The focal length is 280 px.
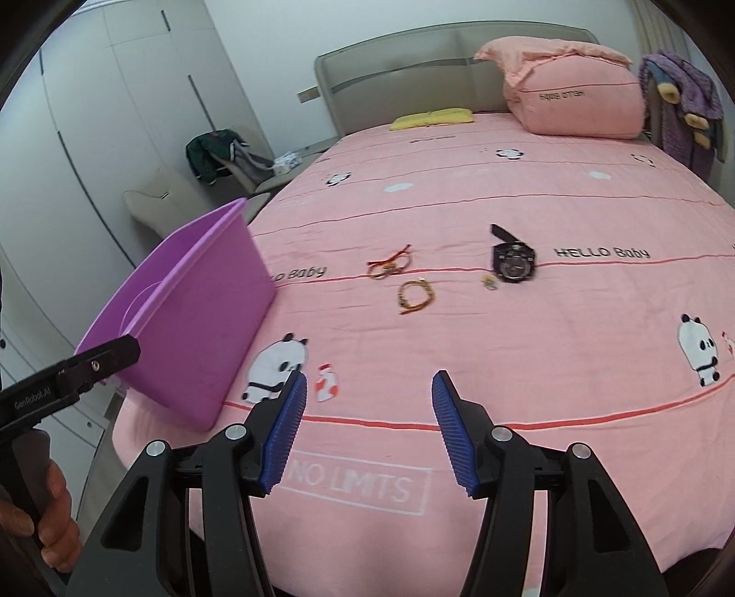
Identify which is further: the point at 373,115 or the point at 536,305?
the point at 373,115

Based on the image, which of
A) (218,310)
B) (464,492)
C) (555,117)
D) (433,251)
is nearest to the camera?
(464,492)

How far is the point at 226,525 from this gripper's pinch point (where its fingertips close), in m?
0.093

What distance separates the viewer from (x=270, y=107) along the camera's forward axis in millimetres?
1706

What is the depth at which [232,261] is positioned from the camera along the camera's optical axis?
0.387 m

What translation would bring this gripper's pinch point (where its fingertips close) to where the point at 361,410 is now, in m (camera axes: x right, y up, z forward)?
(-0.010, -0.068, 0.161)

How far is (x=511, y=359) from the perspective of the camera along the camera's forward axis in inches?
10.84

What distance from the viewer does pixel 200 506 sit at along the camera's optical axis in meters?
0.247

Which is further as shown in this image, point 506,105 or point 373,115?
point 373,115

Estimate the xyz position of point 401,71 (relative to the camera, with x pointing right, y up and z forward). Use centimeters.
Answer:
(18.9, 143.6, 120.9)

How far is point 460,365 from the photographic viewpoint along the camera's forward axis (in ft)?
0.958

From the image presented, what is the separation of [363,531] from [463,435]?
0.202 metres

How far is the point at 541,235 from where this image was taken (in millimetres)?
405

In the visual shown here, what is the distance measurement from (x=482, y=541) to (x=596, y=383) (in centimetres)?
27.2

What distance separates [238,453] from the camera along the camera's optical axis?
68 mm

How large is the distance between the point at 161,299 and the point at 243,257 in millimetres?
187

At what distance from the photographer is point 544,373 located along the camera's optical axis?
24.9cm

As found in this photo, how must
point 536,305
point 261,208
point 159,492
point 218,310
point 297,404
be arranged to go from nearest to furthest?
point 159,492 → point 297,404 → point 536,305 → point 218,310 → point 261,208

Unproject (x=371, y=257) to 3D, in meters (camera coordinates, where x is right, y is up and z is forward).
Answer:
(0.003, 0.098, 0.494)

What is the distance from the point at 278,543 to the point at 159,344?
0.821 feet

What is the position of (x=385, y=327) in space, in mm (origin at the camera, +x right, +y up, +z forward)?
(21, -18, 367)

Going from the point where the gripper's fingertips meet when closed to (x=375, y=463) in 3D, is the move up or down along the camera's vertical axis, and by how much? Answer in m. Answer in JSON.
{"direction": "down", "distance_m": 0.107}

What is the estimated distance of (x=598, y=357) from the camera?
233mm

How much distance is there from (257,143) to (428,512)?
1.977 meters

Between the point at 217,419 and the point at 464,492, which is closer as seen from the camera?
the point at 464,492

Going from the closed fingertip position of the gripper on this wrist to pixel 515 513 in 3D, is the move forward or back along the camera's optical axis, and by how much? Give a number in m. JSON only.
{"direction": "back", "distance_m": 0.084}

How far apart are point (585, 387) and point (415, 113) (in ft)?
5.785
